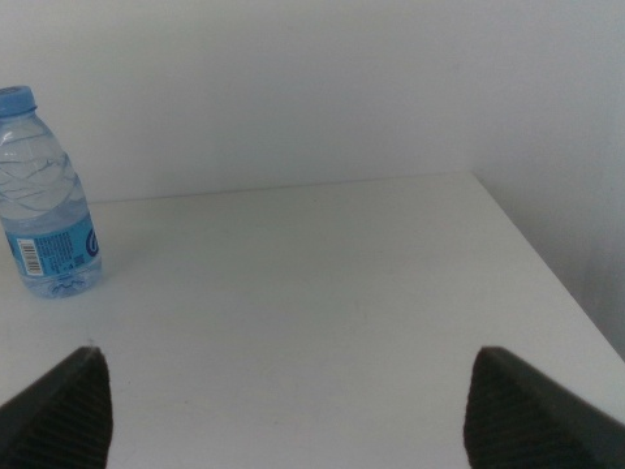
how far is the bottle @ x=37, y=184 off the gripper centerline, left or right? Use cm. Leave out the unit. Count right as positive.
=> -17.1
Compute the distance along the gripper's forward axis from the finger tips to the bottle @ x=37, y=184. Use cm. Leave out the unit.
=> 32.4
